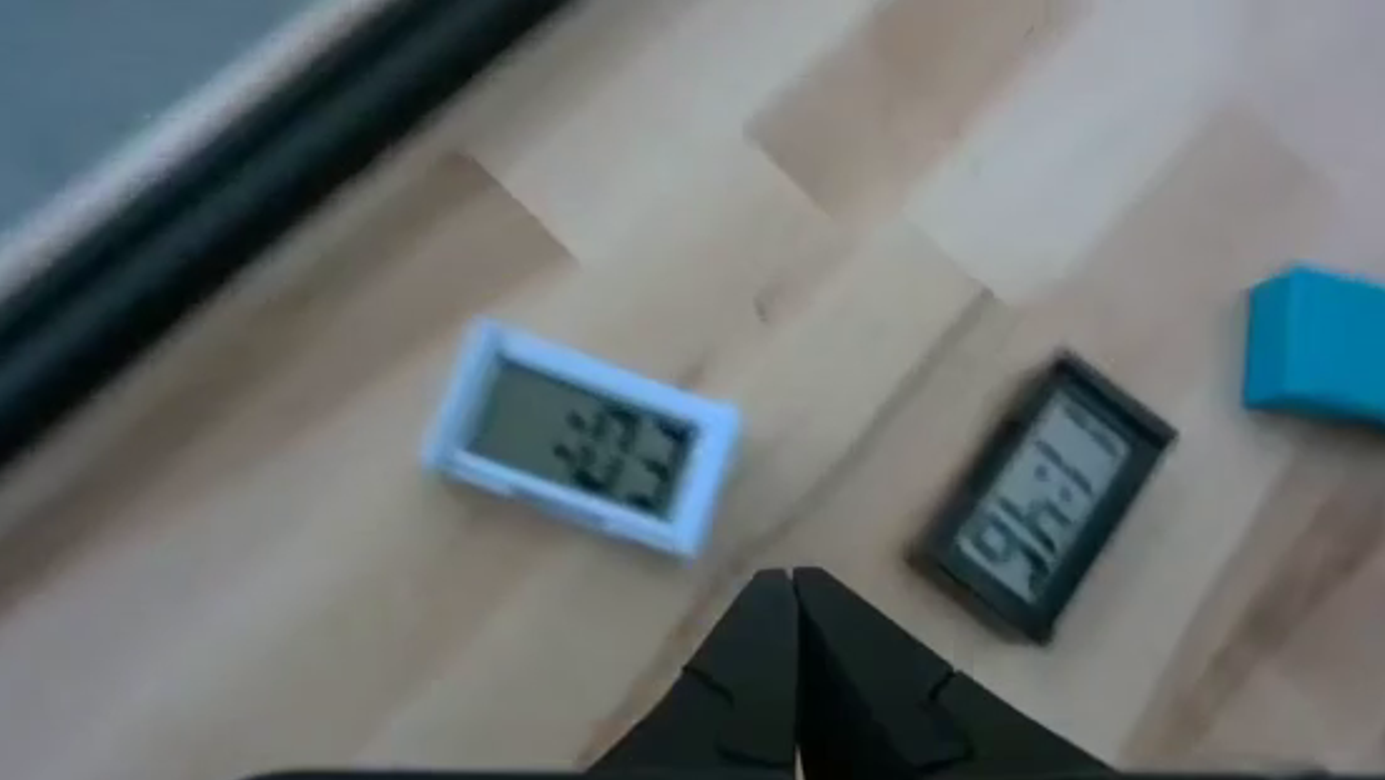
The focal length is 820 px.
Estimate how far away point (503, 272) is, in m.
0.19
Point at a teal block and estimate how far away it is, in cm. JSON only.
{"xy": [1378, 354], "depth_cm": 19.9}
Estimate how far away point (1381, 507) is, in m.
0.21
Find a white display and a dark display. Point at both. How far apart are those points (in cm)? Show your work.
White display: at (583, 467), depth: about 17.6 cm
Dark display: at (1045, 502), depth: about 18.6 cm
Offset in the image plane: about 10.4 cm
Depth offset = 18.6 - 17.6 = 1.0 cm
Total distance = sqrt(offset in the image plane^2 + depth offset^2) = sqrt(10.4^2 + 1.0^2) = 10.4 cm
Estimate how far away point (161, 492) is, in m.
0.18
